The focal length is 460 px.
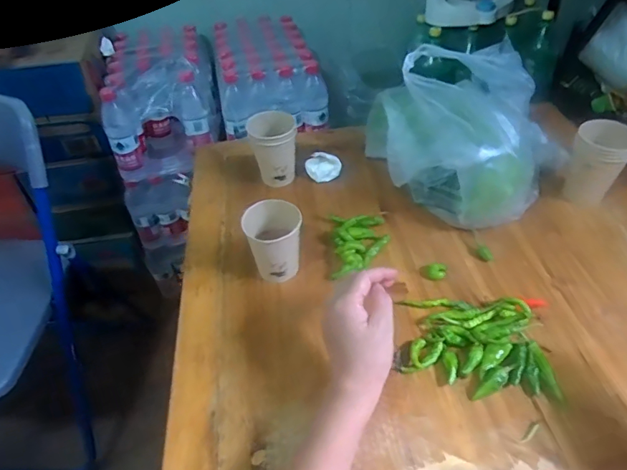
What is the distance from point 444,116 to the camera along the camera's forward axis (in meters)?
0.602

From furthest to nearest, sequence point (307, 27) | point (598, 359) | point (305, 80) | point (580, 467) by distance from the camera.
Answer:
point (307, 27) → point (305, 80) → point (598, 359) → point (580, 467)

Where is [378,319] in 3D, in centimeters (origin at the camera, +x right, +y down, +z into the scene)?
(6.2, 8.1, 43.7)

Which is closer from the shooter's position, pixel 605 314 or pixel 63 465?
pixel 605 314

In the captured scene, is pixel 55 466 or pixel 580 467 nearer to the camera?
pixel 580 467

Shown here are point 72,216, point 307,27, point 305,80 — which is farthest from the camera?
point 307,27

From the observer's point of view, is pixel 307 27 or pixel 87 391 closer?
pixel 87 391

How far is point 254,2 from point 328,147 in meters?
0.696

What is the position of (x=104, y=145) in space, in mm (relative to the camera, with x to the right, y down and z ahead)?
(-508, -218, 1109)

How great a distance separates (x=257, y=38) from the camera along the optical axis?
3.819 ft

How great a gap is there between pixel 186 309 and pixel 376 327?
24.7 cm

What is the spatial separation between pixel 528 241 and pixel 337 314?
33.1 centimetres

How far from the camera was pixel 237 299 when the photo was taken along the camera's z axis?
1.877ft

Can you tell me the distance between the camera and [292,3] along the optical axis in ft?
4.271

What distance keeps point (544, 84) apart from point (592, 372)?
1055 millimetres

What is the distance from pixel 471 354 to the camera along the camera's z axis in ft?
1.619

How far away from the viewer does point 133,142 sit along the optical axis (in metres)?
1.051

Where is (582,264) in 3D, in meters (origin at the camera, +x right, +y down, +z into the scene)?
(0.347, 0.038, 0.587)

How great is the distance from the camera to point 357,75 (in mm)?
1226

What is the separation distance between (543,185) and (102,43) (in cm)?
105.2

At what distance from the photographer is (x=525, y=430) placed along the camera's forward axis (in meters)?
0.441

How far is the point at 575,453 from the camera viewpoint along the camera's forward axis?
1.392 ft

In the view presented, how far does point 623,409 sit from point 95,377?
1.046m
